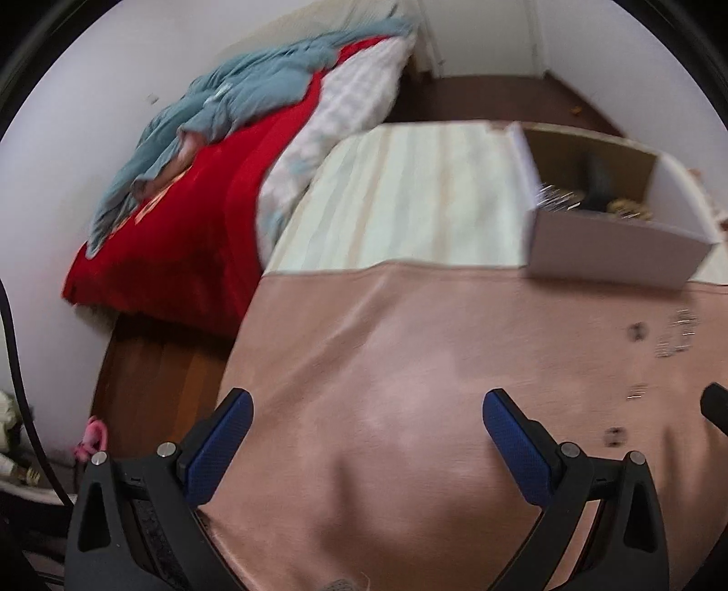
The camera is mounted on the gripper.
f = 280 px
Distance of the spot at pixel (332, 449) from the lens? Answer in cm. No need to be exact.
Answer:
~18cm
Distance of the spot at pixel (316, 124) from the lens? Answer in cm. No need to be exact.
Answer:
~41cm
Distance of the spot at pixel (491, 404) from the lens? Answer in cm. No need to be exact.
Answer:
~10cm
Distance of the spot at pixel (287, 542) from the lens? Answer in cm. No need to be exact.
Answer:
~15cm
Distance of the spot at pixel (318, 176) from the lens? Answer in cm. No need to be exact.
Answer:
~35cm
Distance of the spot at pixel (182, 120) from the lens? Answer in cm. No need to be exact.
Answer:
~60cm
